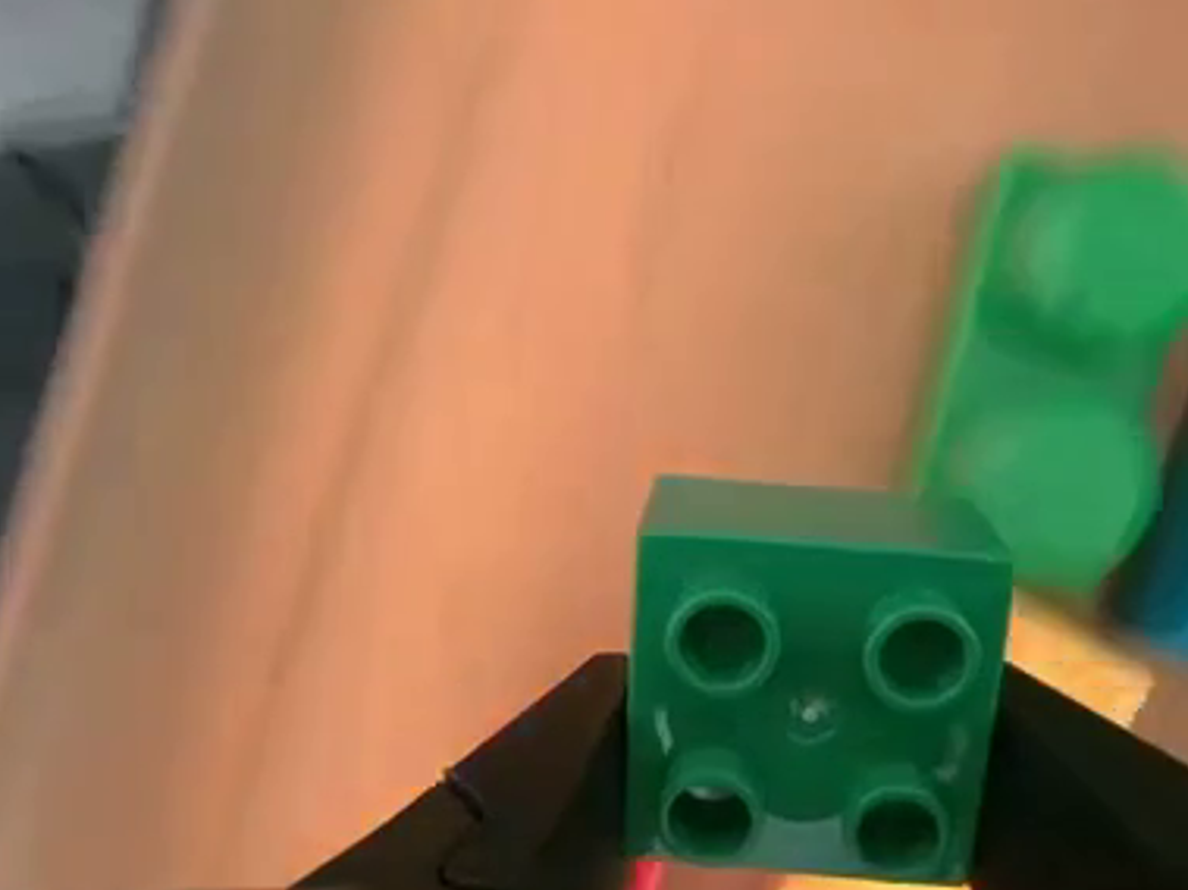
Let's figure out how wide the green brick at pixel (822, 593) is. Answer: About 3.0 centimeters.
What depth does the camera see the green brick at pixel (822, 593) at? Answer: About 8.2 centimeters.
